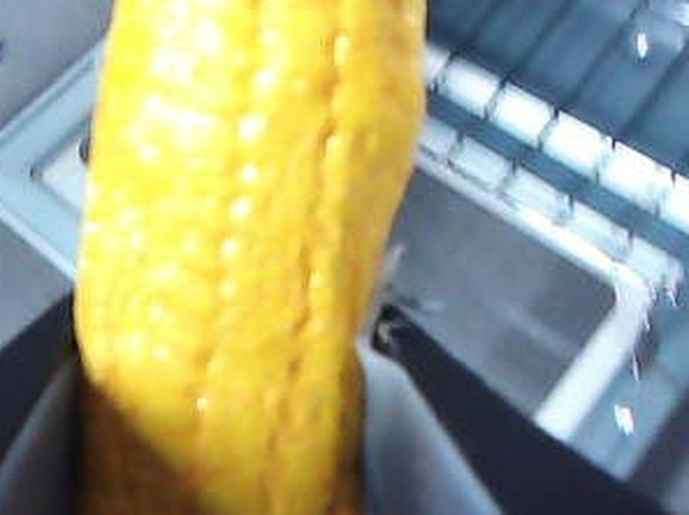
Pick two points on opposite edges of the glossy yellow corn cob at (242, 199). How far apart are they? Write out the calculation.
True size ≈ 3.2 cm
Edges: (90, 179), (393, 219)
Apparent size = √((393 - 90)² + (219 - 179)²) = 306 px
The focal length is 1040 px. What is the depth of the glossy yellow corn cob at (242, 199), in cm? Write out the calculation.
Distance from the camera = focal length · true size / apparent size = 1040 · 3.2 / 306 = 10.9 cm
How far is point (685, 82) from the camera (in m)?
0.44
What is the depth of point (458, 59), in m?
0.46
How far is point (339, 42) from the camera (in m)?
0.10
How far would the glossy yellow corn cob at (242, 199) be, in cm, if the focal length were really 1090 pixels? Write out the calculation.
Distance from the camera = focal length · true size / apparent size = 1090 · 3.2 / 306 = 11.4 cm
